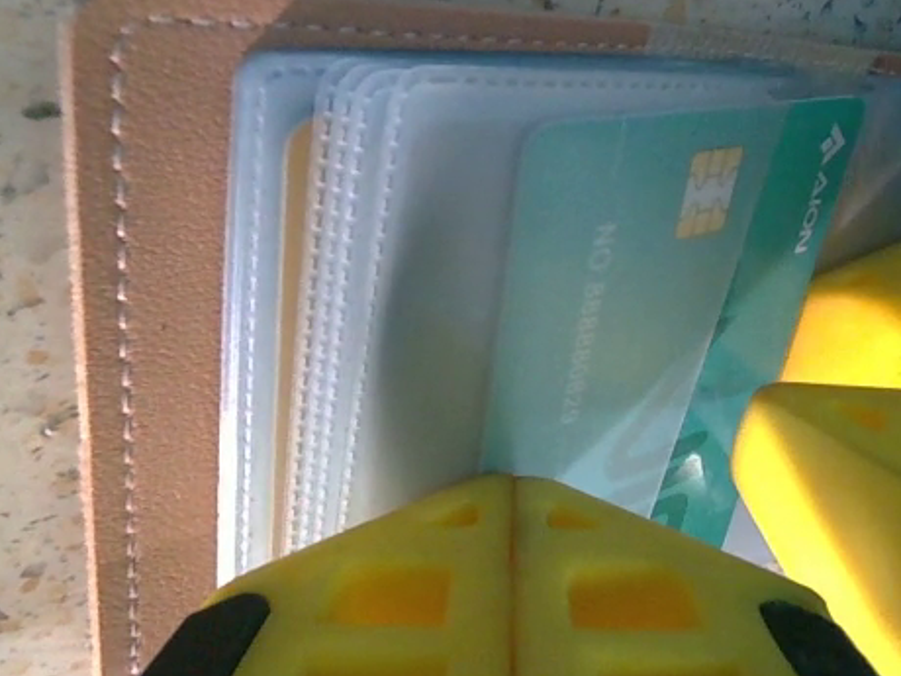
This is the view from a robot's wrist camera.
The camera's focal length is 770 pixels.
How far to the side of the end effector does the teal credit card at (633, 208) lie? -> 13 mm to the right
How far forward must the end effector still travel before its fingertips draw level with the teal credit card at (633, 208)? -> 8 mm
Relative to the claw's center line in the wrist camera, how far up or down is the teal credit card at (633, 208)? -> 38 mm up
